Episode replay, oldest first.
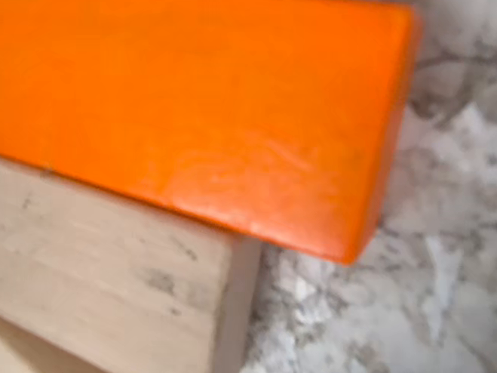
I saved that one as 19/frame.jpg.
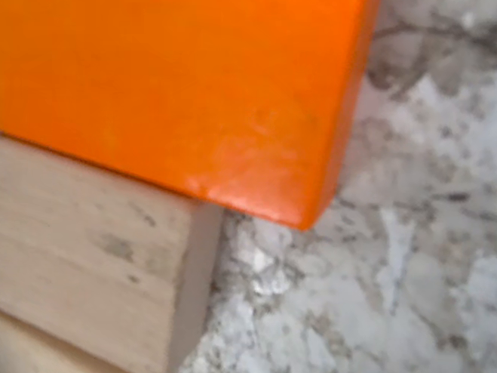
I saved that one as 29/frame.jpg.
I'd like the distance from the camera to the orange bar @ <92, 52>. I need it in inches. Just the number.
2.7
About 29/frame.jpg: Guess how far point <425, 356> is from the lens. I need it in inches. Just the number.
2.9
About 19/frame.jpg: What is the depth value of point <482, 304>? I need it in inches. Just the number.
2.8
